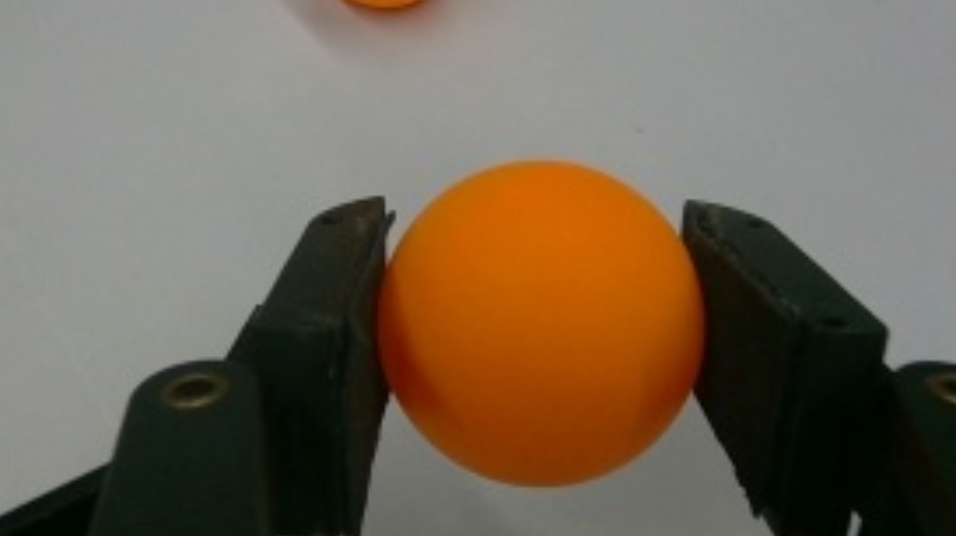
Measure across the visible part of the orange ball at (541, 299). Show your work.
Real size ~ 3.3 cm
Edge pixels: (541, 162), (541, 485)
Size in the image = 485 - 162 = 323 px
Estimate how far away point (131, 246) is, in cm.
17.2
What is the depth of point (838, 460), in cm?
6.9
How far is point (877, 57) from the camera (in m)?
0.225
